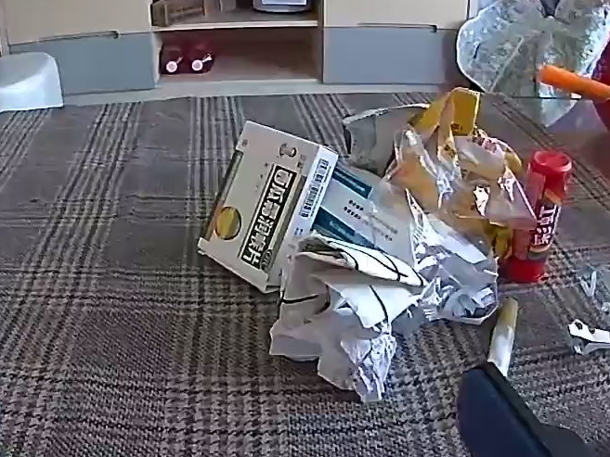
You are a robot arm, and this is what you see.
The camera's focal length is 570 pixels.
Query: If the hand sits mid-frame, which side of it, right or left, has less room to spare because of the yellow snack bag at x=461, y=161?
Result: right
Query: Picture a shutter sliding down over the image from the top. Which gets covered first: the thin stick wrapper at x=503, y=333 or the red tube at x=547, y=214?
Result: the red tube
